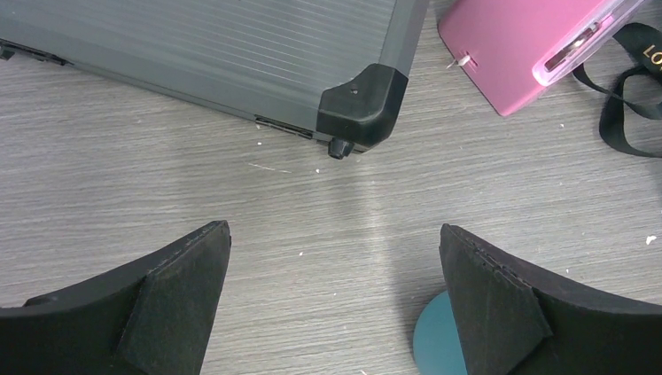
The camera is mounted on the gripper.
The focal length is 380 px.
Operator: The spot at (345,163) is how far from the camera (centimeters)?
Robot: 34 centimetres
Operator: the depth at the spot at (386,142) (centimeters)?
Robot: 34 centimetres
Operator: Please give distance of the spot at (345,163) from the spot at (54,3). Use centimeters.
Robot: 23 centimetres
